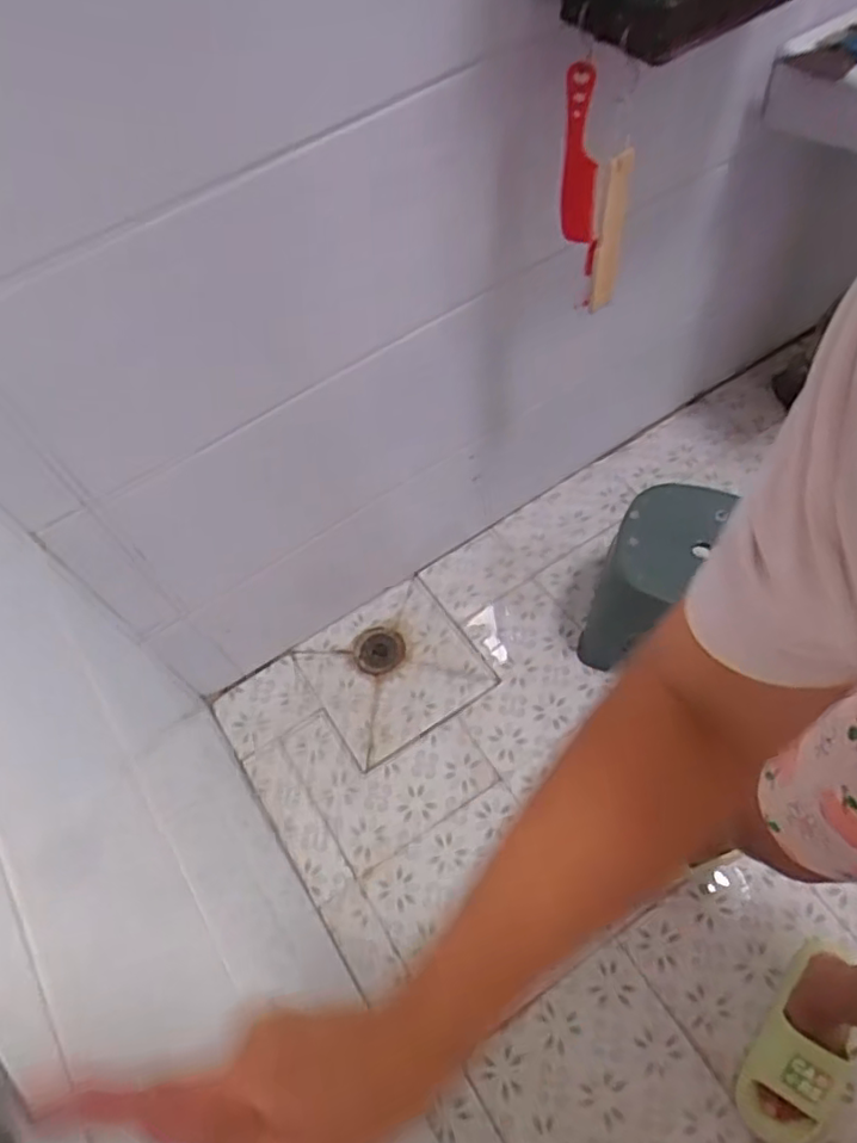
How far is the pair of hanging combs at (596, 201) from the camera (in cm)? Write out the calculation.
Edges: (596, 75), (585, 306)
Real size: about 28.8 cm
Size in pixels = sqrt((596 - 585)^2 + (306 - 75)^2) = 231 px
Focal length: about 720 px
Distance = focal length * real size / size in pixels = 720 * 28.8 / 231 = 89.8 cm
